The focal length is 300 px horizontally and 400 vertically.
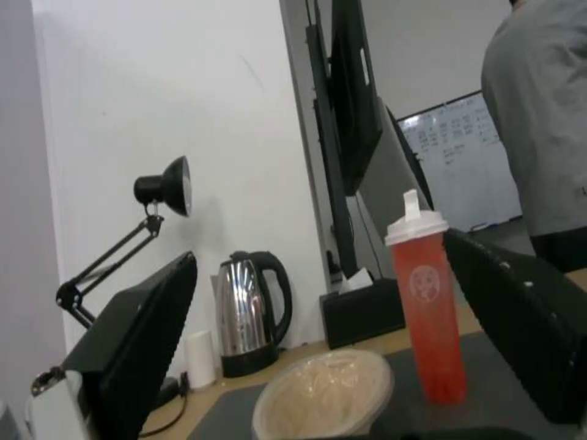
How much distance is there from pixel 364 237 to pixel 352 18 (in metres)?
2.384

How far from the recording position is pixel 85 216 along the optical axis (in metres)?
0.980

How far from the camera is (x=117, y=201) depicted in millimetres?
973

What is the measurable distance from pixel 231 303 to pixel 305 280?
234 millimetres

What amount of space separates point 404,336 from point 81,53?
47.79 inches

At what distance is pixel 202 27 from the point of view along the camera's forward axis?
975mm

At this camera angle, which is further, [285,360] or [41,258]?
[41,258]

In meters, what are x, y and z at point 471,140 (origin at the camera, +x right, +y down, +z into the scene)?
(1.620, -0.569, 2.723)

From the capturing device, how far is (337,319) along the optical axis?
76.0cm

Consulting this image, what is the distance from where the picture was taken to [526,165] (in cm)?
118.2

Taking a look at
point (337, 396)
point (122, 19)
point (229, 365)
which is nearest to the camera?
point (337, 396)

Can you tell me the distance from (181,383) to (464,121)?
289.2 cm

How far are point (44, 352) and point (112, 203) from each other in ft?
1.285

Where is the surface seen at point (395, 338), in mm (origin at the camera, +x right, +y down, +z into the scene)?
(238, 203, 703)

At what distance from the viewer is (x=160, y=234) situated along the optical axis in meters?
0.956

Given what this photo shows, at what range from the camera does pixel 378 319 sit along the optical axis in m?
0.763

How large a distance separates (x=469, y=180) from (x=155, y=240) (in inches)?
106.77

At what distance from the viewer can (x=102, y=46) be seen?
101.0 cm

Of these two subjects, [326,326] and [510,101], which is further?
[510,101]

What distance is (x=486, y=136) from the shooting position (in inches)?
106.65

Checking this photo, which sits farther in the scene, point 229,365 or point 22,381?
point 22,381

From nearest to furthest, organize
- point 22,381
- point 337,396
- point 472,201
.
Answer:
point 337,396
point 22,381
point 472,201

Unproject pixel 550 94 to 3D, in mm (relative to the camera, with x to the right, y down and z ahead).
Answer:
(926, -351, 1082)
